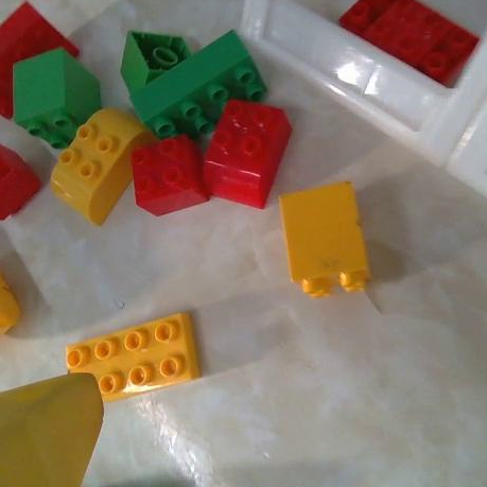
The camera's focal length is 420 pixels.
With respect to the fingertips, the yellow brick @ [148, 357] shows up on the left side of the frame.
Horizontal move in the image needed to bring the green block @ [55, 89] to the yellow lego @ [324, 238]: right.
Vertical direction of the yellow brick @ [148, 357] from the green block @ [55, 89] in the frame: down
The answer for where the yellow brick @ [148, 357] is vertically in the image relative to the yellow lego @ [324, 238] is down.
